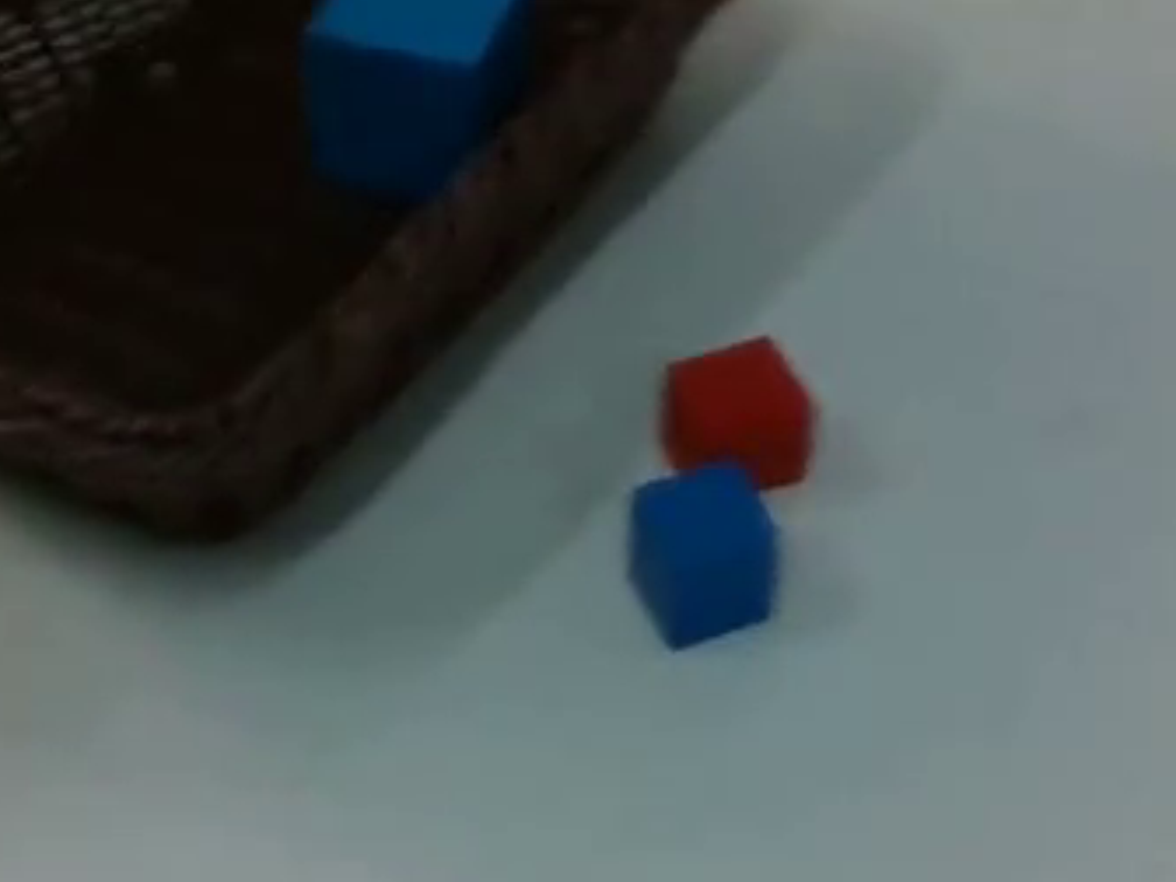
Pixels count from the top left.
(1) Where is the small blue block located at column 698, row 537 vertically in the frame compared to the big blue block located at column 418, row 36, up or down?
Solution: Down
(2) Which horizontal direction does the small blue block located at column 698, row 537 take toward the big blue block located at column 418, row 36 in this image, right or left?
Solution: Left
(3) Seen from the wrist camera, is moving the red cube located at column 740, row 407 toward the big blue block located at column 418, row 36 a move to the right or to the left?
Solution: Left
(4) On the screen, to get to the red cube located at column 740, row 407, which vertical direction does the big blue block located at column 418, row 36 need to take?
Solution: Down
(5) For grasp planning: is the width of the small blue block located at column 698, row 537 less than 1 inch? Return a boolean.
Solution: False
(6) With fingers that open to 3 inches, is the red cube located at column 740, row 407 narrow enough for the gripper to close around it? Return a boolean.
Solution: True
